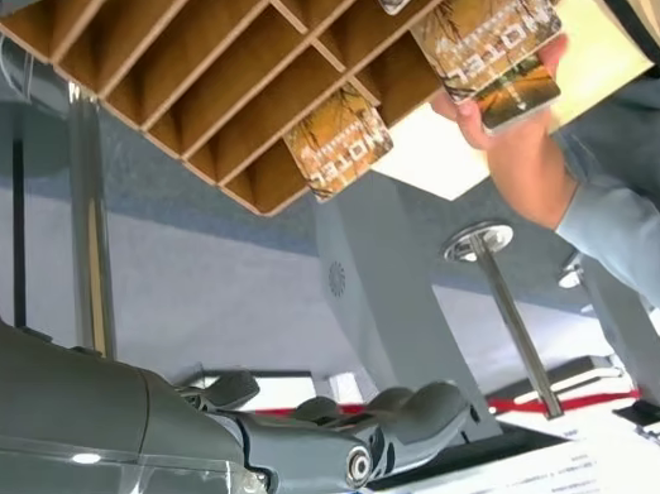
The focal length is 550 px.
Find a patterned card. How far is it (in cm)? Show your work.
Location: (338, 142)
Edge pixels: (300, 170), (377, 112)
Apparent span = √((377 − 300)² + (170 − 112)²) = 96 px
Physical span ≈ 5.1 cm
Distance = focal length × physical span ÷ apparent span = 550 × 5.1 ÷ 96 = 29.2 cm
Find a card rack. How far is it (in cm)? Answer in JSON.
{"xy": [267, 41], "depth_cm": 25.8}
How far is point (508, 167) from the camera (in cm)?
49.9
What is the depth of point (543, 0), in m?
0.22
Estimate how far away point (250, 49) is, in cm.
26.5
